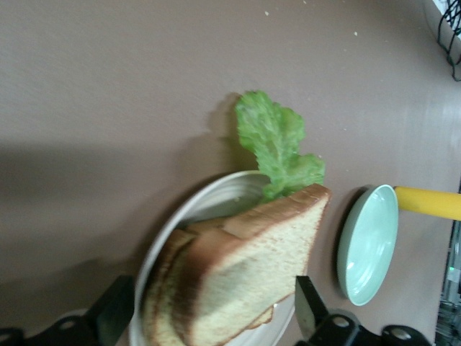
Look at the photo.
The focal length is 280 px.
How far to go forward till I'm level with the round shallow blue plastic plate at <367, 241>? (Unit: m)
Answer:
0.317 meters
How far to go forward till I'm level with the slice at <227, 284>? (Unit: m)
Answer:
0.016 meters
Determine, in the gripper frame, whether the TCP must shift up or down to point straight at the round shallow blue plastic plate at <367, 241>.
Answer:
down
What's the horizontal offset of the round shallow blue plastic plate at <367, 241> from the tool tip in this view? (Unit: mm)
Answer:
247 millimeters to the right
